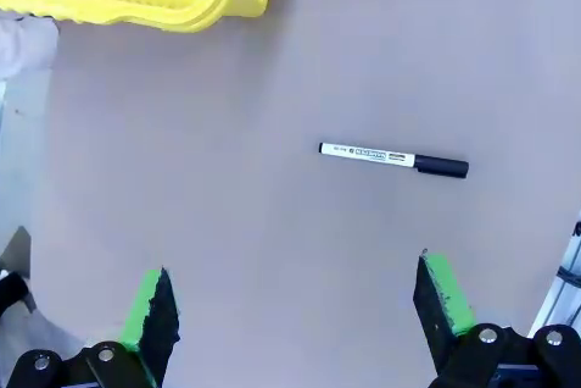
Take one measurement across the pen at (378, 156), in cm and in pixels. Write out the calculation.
True size ≈ 13.7 cm
Edge pixels: (320, 148), (467, 170)
Size in the image = √((467 - 320)² + (170 - 148)²) = 149 px
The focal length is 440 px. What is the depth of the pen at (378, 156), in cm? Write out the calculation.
Distance from the camera = focal length × true size / size in the image = 440 × 13.7 / 149 = 40.5 cm
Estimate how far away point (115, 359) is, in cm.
8.9
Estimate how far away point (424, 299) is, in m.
0.127
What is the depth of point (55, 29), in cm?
55.5
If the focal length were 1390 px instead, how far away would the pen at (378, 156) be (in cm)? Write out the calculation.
Distance from the camera = focal length × true size / size in the image = 1390 × 13.7 / 149 = 127.8 cm
